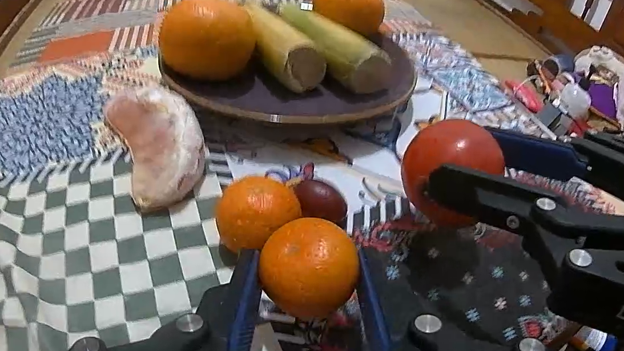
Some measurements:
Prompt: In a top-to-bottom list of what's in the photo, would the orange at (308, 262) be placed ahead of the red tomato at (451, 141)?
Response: no

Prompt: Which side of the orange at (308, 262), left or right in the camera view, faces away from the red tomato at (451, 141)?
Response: left

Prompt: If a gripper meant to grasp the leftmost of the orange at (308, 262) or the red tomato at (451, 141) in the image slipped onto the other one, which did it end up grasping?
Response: the red tomato

